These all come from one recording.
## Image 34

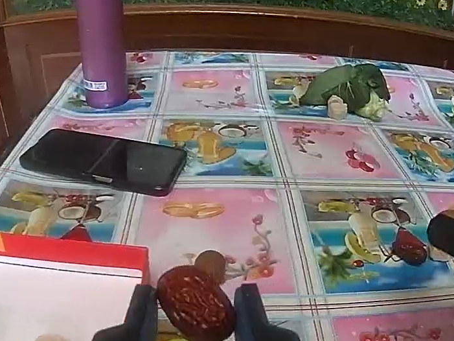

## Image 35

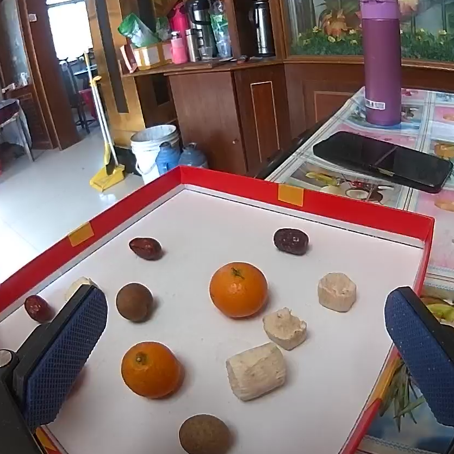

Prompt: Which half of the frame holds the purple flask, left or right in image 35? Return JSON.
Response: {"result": "right"}

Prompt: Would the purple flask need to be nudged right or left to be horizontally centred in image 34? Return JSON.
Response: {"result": "right"}

